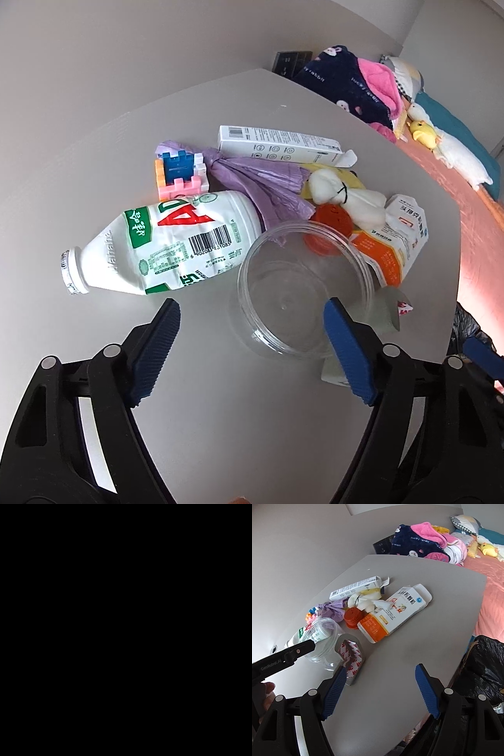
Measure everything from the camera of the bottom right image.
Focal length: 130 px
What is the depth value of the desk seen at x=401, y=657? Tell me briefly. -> Looks like 18.5cm.
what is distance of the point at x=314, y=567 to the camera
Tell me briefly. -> Around 37.4cm.
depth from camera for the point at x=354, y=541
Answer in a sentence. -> It's roughly 42.5cm from the lens.
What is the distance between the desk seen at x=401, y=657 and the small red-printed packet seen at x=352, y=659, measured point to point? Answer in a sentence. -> It's about 7.9cm.
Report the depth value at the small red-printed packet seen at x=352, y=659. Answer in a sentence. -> It's 19.7cm away.
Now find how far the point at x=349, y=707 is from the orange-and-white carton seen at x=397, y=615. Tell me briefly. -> About 16.7cm, straight-line.
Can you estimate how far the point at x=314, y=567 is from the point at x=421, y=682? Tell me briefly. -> Just about 47.9cm.
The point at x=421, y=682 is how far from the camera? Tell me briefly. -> Maybe 9.2cm.
